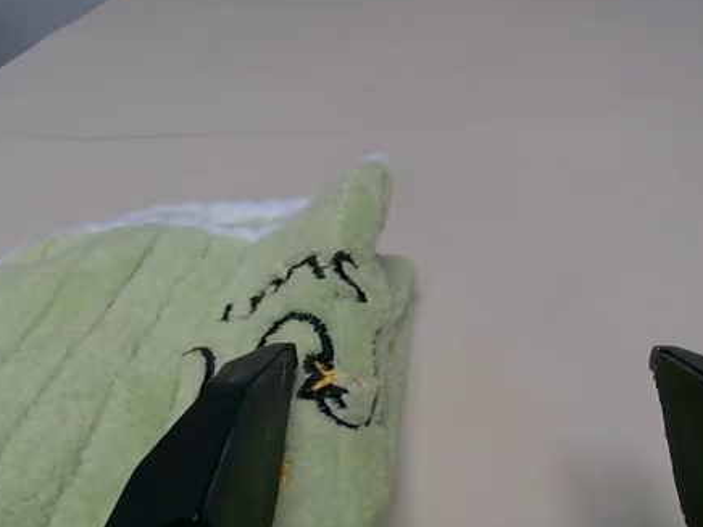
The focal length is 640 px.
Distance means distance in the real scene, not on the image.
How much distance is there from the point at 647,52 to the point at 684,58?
2.6cm

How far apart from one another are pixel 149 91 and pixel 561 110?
26.1cm

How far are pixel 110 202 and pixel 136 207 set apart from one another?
14 millimetres

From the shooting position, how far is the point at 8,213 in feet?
0.98

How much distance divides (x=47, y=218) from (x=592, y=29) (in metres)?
0.42

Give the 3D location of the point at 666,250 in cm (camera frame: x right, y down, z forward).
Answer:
(12.5, -0.5, 24.2)

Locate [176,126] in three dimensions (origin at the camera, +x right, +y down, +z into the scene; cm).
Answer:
(-9.8, -7.7, 37.6)

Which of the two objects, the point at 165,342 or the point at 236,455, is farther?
the point at 165,342

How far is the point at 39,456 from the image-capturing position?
0.547 ft

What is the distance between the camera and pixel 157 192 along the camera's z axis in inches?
12.14

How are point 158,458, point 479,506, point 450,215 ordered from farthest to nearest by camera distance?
point 450,215 > point 479,506 > point 158,458

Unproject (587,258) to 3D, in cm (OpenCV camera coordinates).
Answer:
(9.2, -0.2, 24.0)

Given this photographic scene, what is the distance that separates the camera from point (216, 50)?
49.9cm

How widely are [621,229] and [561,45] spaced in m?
0.26

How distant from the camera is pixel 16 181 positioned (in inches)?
12.94

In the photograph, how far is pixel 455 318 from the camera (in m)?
0.22

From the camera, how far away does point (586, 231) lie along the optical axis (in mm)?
257

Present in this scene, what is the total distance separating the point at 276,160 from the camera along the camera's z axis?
0.33 metres

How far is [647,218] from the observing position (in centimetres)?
26.2

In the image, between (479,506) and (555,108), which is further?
(555,108)

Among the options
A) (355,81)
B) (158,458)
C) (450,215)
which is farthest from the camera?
(355,81)

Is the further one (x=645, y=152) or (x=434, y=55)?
(x=434, y=55)

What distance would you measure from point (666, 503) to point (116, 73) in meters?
0.44
